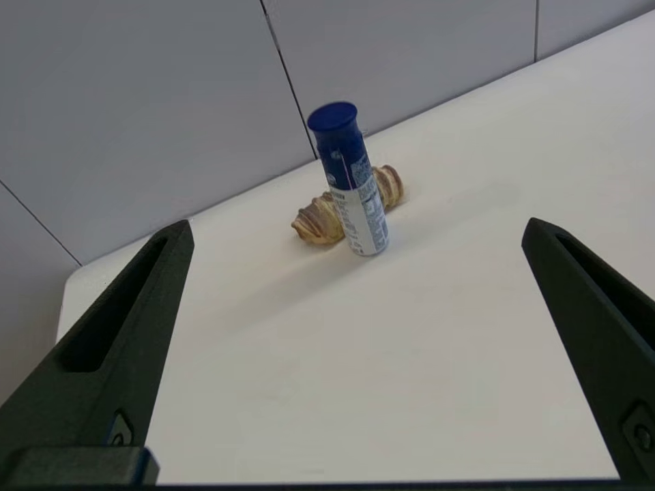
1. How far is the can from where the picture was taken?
The depth is 40.3 centimeters.
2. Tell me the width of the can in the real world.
It's about 4.5 centimeters across.
